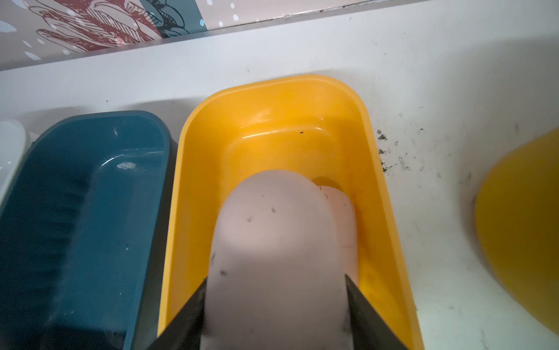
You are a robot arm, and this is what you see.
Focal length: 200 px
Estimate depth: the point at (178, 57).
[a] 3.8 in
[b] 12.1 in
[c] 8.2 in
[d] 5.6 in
[b] 12.1 in
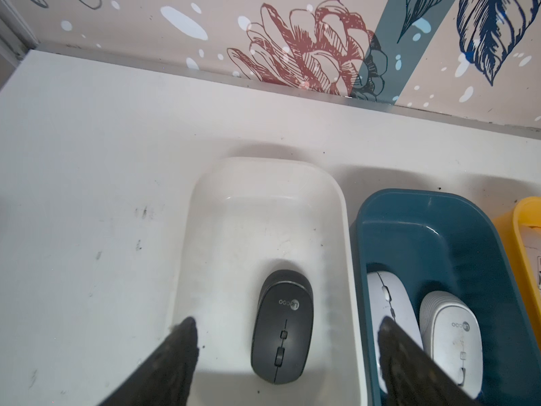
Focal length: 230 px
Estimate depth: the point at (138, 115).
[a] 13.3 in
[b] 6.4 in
[a] 13.3 in
